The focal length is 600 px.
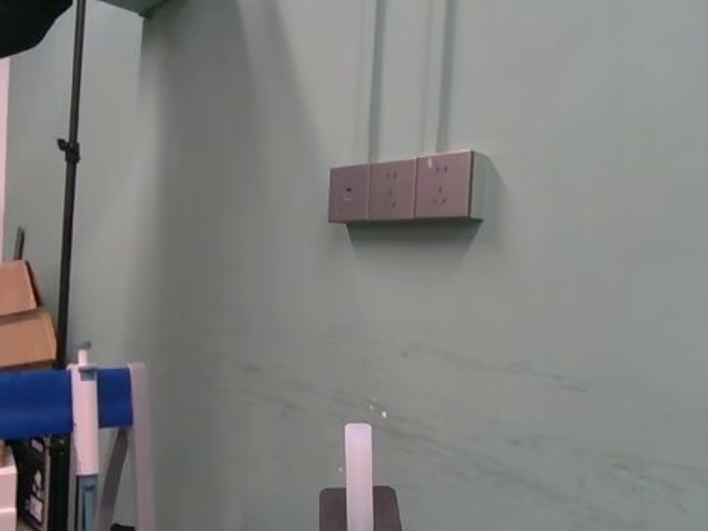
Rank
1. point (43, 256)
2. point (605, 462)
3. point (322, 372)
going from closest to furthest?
point (605, 462)
point (322, 372)
point (43, 256)

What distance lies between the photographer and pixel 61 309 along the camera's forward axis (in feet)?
3.723

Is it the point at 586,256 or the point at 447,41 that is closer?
the point at 586,256

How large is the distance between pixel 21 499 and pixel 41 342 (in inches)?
18.29

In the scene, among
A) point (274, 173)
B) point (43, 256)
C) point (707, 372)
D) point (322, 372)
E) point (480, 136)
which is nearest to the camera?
point (707, 372)

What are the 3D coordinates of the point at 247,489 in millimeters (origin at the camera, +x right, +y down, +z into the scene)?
(-207, 435, 1126)

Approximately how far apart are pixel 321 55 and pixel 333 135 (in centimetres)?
14.8

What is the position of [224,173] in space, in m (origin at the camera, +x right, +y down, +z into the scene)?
(-0.268, -0.190, 1.229)

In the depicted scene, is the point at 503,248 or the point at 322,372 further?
the point at 322,372

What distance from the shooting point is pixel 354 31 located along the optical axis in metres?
0.979

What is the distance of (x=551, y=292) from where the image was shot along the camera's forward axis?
28.43 inches

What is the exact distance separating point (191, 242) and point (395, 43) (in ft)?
2.121

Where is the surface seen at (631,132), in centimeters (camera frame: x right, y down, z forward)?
(30.1, -14.4, 67.0)

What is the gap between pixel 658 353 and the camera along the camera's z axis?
2.087ft

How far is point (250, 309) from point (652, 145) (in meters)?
0.743

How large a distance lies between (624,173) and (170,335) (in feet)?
3.400

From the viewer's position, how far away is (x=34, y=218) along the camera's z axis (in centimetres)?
212.8

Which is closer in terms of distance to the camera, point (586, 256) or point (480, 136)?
point (586, 256)

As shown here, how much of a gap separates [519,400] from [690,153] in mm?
333

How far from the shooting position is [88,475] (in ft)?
2.017

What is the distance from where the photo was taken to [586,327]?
0.691 meters

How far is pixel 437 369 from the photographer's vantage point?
83.0cm

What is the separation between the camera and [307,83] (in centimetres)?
105.6
